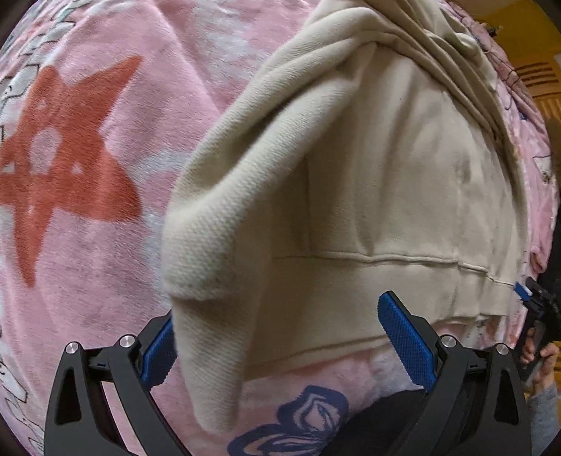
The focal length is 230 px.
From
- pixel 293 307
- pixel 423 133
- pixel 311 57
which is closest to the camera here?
pixel 311 57

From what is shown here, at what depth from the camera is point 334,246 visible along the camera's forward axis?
0.139 meters

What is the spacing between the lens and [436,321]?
182mm

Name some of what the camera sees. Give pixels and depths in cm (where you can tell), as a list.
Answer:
- dark blue flower (295, 424): 13.4 cm
- red star (64, 164)
- draped sleeve (218, 281)
- beige hoodie (376, 193): 14.4 cm
- pink fleece blanket (101, 263): 9.7 cm

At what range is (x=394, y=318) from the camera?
88 mm

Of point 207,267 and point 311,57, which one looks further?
point 311,57

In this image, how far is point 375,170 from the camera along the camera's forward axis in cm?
14.3

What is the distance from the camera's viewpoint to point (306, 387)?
138 mm

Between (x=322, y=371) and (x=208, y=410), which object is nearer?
(x=208, y=410)

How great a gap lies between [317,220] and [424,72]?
0.250m

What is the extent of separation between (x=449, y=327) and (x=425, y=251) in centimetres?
13.5

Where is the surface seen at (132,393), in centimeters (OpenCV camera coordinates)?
(-4.0, 4.4, 3.8)

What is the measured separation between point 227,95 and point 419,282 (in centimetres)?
20.7

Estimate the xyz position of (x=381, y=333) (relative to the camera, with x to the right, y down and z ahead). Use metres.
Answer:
(0.081, 0.085, 0.154)

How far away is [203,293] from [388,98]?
0.195m

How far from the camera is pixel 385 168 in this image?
14.6 centimetres

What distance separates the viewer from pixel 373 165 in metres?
0.142

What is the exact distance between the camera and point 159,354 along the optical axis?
66 mm
